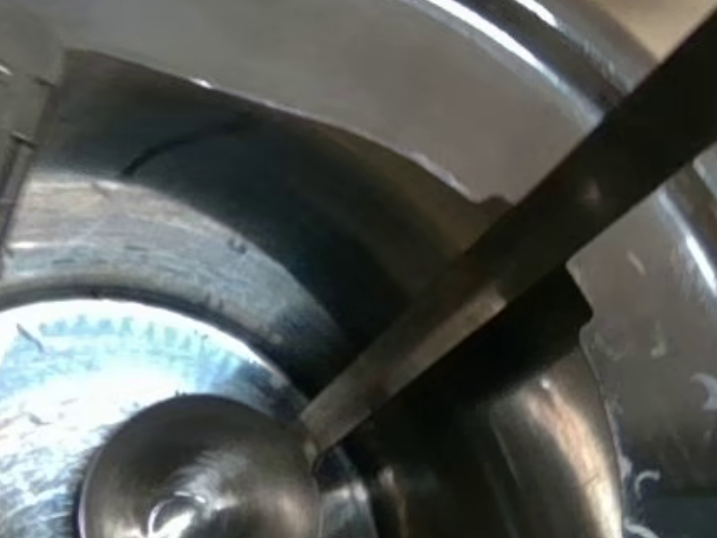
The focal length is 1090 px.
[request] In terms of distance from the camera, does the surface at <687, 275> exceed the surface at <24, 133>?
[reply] yes
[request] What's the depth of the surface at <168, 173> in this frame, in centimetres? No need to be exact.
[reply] 20
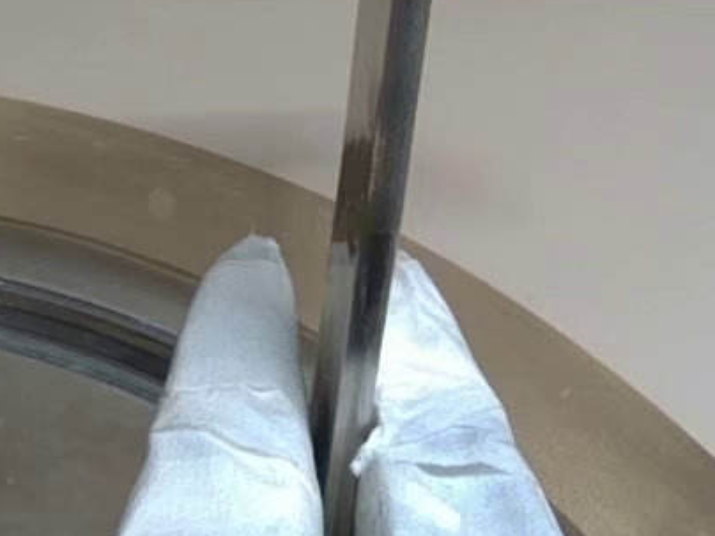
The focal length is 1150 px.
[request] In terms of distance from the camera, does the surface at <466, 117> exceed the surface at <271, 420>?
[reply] yes
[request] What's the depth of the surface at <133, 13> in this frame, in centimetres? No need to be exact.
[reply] 22
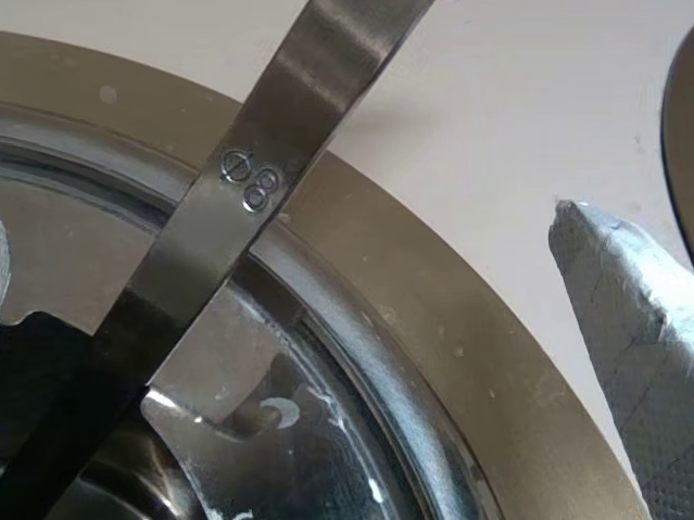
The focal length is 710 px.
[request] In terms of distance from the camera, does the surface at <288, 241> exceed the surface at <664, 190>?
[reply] no
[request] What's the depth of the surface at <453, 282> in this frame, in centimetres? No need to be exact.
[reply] 17
